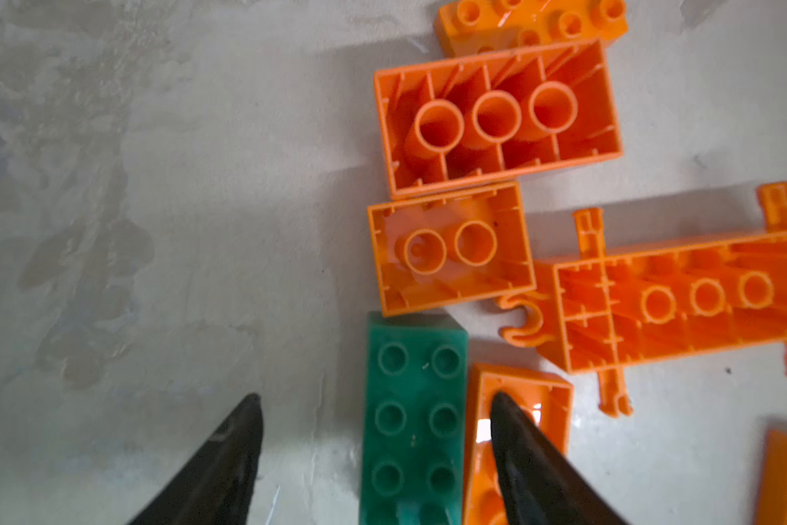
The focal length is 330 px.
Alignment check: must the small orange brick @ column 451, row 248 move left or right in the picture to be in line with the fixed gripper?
left
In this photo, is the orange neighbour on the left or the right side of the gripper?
right
